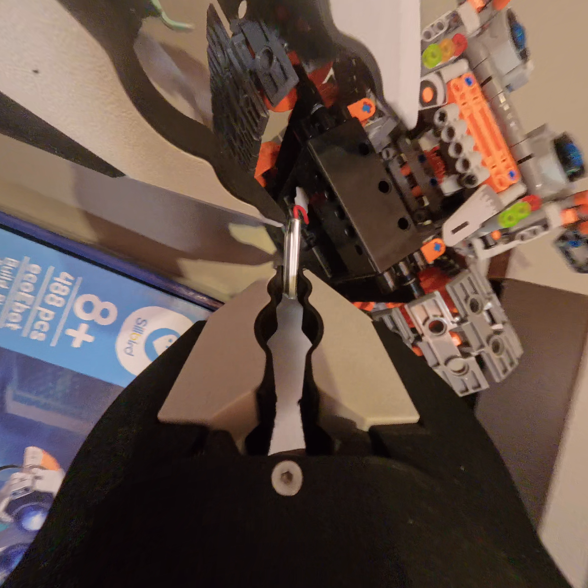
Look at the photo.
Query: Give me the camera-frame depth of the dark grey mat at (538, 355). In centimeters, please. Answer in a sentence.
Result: The z-distance from the camera to the dark grey mat at (538, 355) is 24.3 cm.
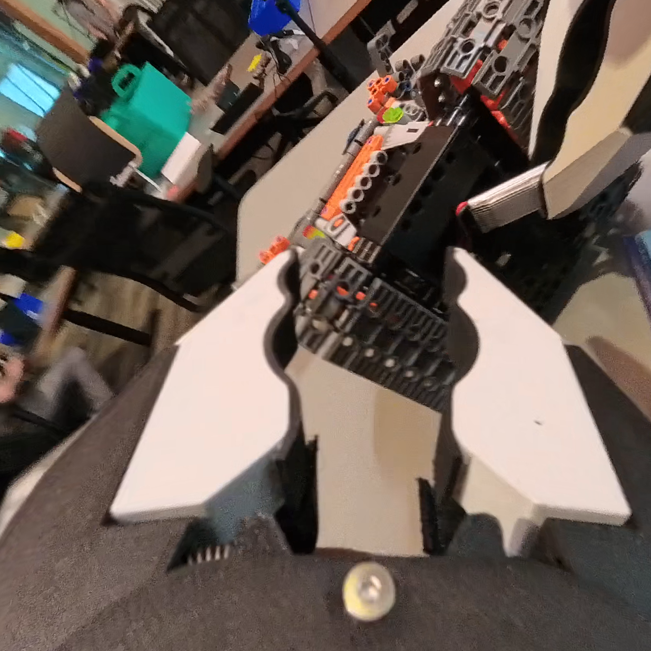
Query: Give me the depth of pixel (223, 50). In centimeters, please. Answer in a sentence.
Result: The z-distance from the camera to pixel (223, 50) is 230.0 cm.
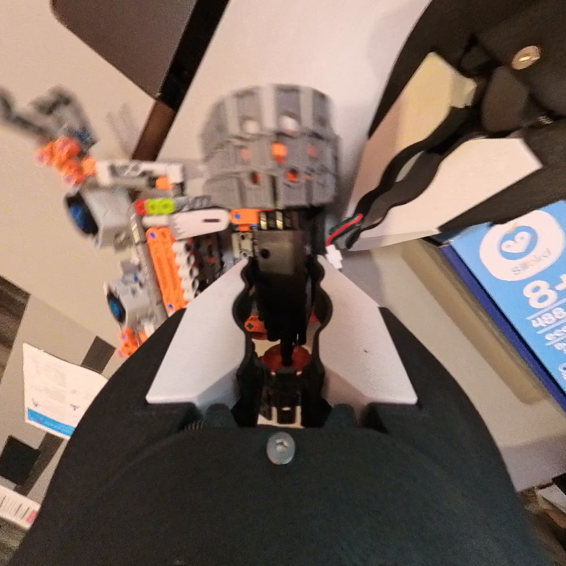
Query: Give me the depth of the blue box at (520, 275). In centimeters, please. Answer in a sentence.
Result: The z-distance from the camera to the blue box at (520, 275) is 15.9 cm.
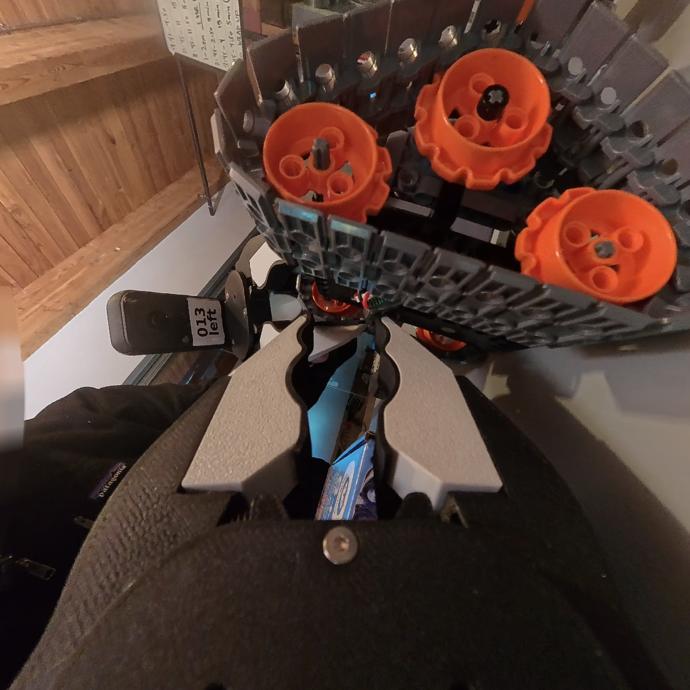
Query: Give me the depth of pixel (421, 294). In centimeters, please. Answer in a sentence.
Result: The z-distance from the camera to pixel (421, 294) is 8.5 cm.
